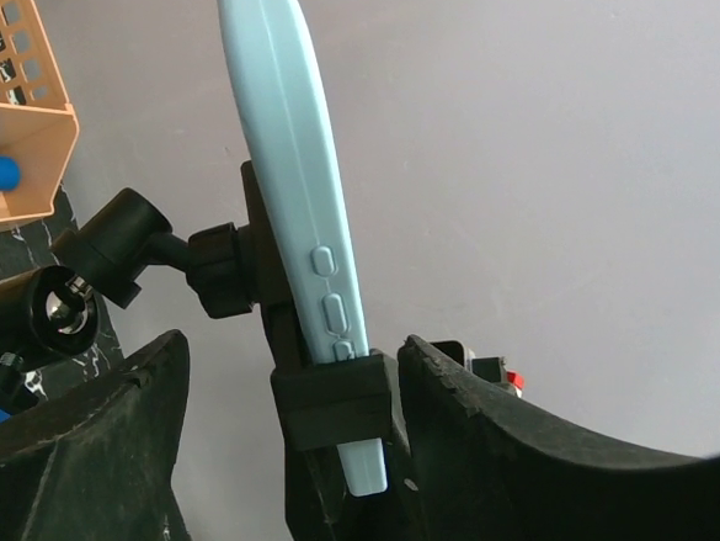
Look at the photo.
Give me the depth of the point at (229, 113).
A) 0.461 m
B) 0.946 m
A

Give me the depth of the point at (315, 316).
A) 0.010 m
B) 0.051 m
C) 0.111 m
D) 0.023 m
C

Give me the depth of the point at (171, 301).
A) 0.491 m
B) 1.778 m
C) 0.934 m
A

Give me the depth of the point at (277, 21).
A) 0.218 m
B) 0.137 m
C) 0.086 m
C

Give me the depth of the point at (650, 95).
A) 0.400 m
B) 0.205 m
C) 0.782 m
A

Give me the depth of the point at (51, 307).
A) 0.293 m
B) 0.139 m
B

